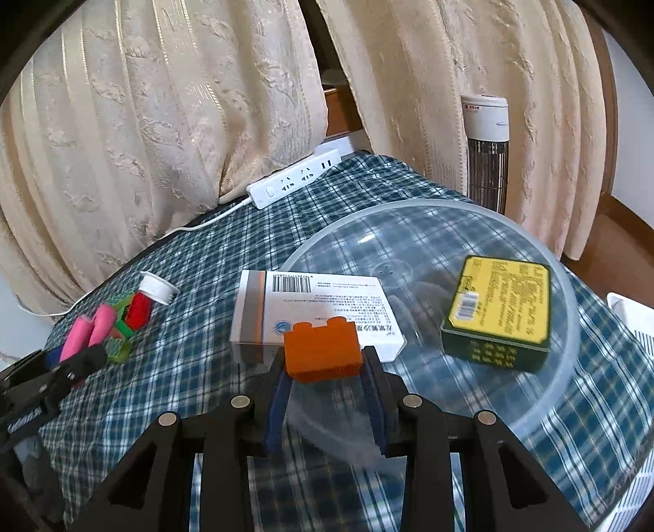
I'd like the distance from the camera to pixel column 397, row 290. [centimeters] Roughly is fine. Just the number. 20
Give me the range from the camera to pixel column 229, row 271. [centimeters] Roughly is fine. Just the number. 30
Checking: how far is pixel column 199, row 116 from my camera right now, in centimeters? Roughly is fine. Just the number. 34
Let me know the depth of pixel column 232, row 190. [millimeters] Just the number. 462
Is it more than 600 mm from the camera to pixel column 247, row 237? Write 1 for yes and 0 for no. 0
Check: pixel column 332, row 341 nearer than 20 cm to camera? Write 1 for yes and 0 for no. 1
